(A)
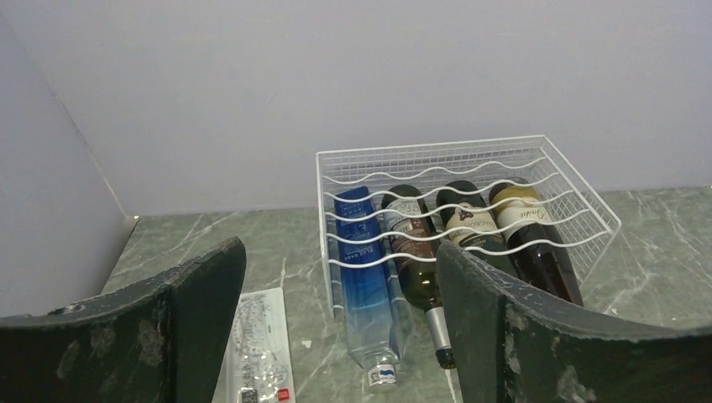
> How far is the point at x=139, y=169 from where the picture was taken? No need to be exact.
about 62 centimetres
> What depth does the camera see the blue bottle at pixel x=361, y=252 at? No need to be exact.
about 50 centimetres
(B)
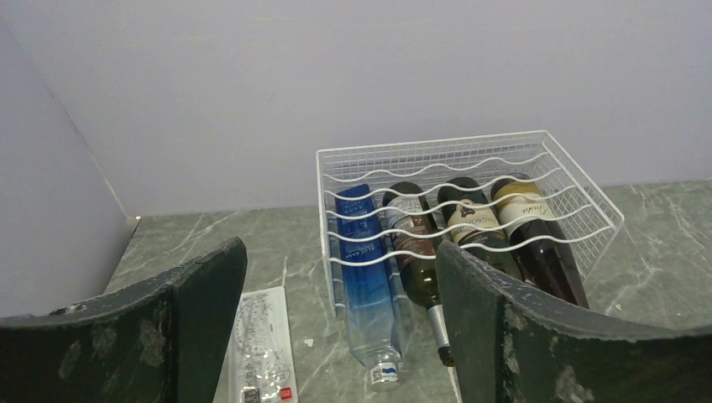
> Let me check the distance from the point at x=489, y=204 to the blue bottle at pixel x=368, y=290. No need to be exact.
about 24 centimetres
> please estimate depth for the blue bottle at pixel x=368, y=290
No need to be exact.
about 46 centimetres
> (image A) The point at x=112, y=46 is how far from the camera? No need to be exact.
about 49 centimetres
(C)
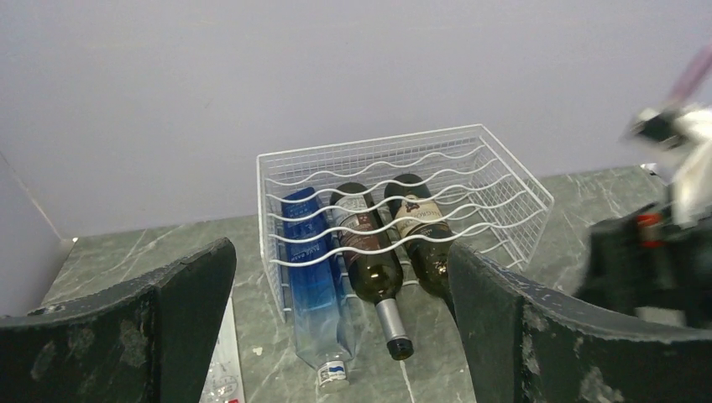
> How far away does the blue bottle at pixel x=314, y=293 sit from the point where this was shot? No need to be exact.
about 45 centimetres
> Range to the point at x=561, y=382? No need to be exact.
about 7 centimetres
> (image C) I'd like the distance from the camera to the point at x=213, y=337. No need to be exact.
about 13 centimetres
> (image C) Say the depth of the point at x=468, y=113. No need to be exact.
about 62 centimetres
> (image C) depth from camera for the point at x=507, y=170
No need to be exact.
about 54 centimetres
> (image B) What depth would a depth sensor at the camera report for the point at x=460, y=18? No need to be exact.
about 49 centimetres
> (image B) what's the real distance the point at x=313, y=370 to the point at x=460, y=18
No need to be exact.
about 50 centimetres
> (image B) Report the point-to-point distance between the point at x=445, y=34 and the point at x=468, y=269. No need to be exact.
about 48 centimetres
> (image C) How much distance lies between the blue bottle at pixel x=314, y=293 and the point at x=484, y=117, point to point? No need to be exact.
about 42 centimetres
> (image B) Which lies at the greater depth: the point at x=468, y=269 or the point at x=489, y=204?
the point at x=489, y=204
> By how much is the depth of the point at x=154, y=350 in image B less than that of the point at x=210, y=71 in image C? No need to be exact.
43 centimetres
